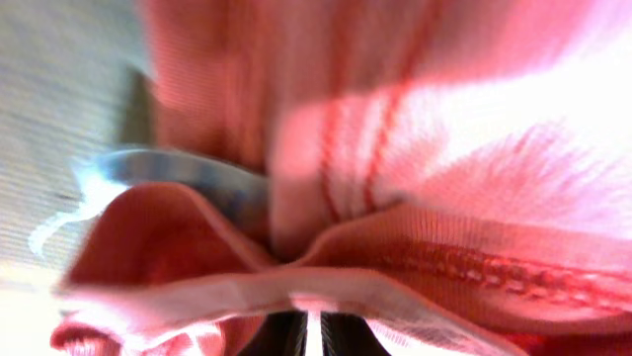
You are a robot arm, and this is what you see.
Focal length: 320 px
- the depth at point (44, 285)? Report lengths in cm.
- 10.4 cm
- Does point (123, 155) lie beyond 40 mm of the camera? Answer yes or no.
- yes
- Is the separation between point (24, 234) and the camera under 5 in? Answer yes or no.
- yes
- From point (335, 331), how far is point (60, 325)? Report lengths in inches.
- 4.8 in
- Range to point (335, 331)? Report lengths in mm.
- 63 mm
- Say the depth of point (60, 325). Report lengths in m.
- 0.123 m
